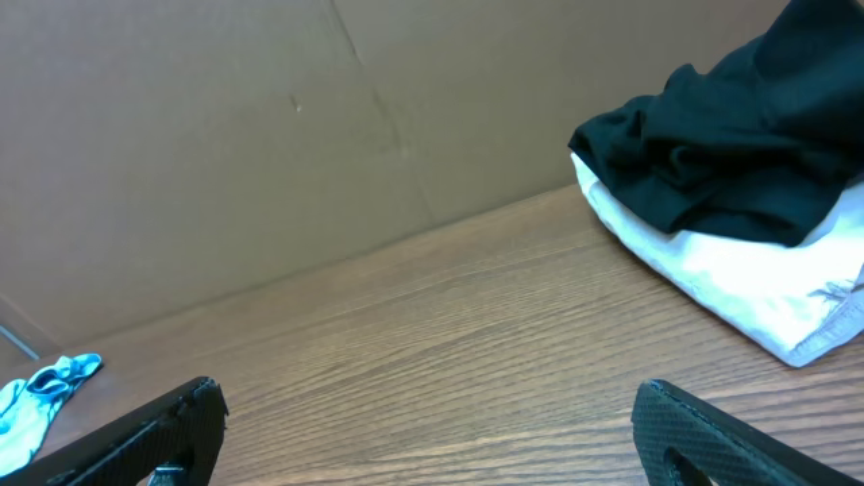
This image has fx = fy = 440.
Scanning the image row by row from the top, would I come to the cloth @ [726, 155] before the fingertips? Yes.
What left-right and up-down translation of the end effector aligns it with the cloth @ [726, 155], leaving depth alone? 19.1 centimeters to the right and 0.5 centimeters up.
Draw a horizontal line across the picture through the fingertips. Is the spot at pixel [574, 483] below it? Yes.
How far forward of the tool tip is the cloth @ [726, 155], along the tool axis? 20.7 centimeters.
